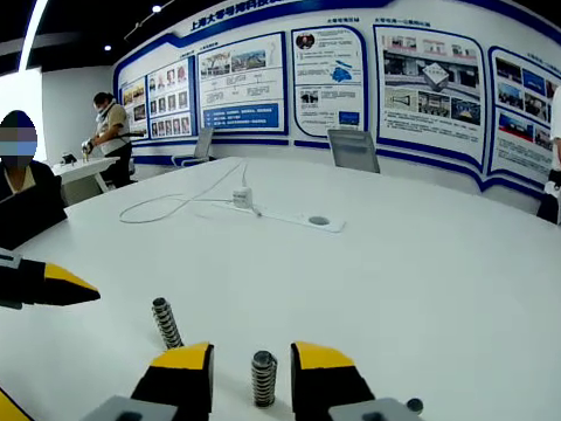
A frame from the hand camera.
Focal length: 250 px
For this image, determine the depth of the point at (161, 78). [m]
2.848 m

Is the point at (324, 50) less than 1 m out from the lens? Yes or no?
No

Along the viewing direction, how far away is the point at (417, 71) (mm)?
1532 mm

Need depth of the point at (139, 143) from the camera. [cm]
355.8 cm

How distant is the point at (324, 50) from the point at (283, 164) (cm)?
151.8 cm

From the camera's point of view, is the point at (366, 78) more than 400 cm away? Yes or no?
No

